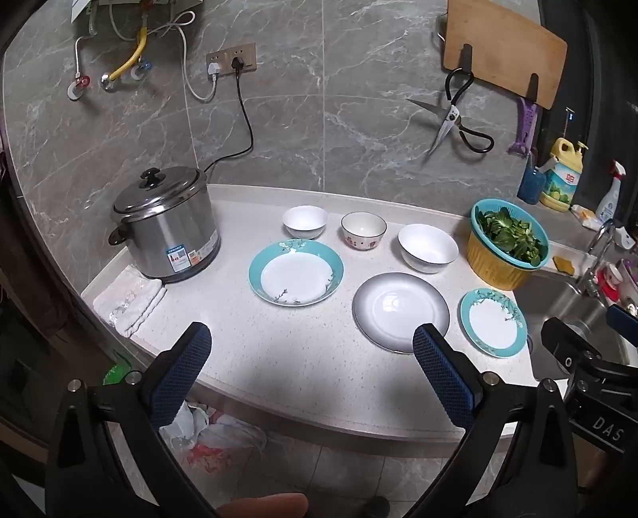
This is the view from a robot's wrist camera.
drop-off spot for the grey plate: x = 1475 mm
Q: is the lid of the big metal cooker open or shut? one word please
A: shut
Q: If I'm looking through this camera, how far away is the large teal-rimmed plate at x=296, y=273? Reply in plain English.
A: 57.4 cm or so.
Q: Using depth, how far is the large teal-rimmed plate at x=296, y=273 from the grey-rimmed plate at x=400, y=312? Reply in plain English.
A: ~25.1 cm
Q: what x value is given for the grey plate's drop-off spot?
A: 1475 mm
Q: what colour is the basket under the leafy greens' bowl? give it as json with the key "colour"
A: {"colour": "yellow"}
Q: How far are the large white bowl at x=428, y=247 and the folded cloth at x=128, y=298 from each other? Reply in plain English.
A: Roughly 79.9 cm.
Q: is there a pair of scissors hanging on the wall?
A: yes, a pair of scissors is hanging on the tiled wall.
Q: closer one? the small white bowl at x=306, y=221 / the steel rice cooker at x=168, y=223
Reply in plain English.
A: The steel rice cooker is closer.
